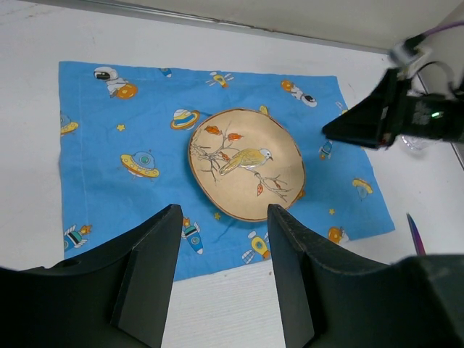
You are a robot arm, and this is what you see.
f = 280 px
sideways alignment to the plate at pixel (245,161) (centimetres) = right 2.6
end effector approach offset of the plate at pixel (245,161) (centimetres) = 23.8
